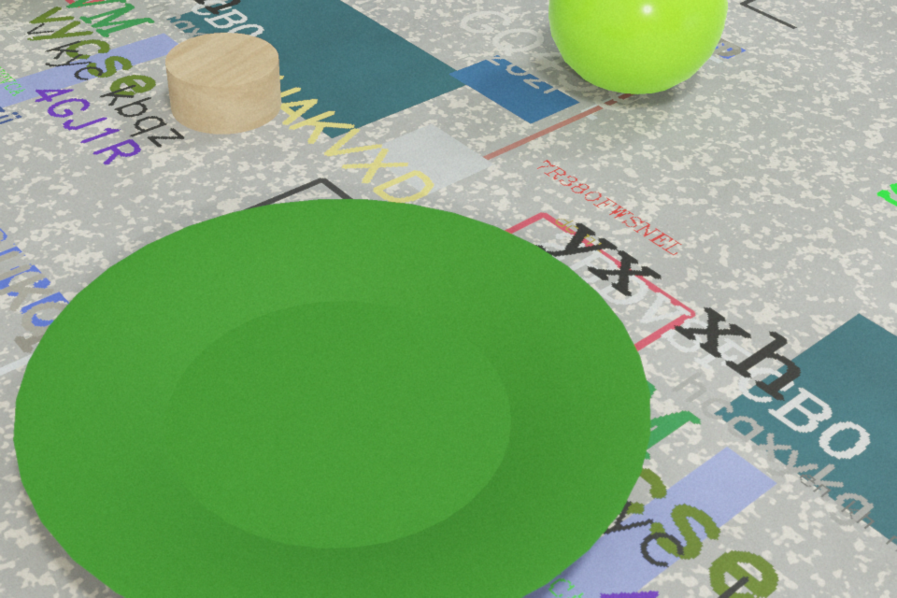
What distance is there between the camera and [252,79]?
43.9 cm

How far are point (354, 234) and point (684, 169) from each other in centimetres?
13.6

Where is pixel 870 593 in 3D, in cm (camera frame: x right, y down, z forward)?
(10.5, 7.4, 29.5)

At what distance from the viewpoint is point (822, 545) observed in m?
0.31

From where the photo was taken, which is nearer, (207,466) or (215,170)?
(207,466)

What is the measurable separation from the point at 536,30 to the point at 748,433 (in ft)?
0.81

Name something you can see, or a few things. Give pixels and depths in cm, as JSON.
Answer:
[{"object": "cylinder", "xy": [223, 82], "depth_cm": 43.7}]

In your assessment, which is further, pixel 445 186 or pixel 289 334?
pixel 445 186

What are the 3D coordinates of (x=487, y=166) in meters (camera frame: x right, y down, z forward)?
(0.014, -0.049, 0.437)

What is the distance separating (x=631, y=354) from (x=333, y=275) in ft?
0.32

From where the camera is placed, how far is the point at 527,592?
27.1 cm

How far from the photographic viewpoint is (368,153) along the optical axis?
0.44 m

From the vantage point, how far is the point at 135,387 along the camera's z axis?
33.0cm

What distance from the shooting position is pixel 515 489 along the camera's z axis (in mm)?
307

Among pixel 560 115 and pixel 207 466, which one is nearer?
pixel 207 466

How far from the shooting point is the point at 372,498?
30.8cm

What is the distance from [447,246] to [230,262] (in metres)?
0.07

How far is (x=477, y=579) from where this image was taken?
0.28m
